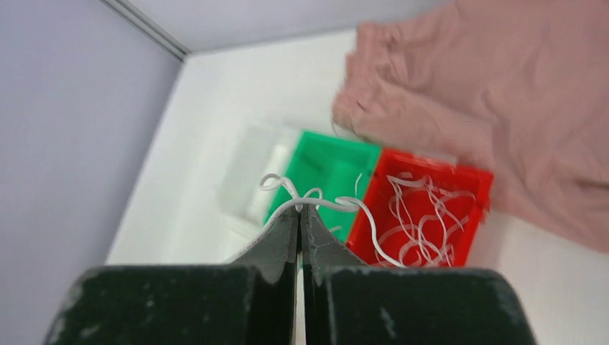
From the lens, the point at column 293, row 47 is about 625 mm away.
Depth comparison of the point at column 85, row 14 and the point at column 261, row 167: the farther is the point at column 85, row 14.
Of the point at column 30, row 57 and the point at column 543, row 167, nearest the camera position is the point at column 543, row 167.
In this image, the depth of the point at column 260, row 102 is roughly 620 mm.
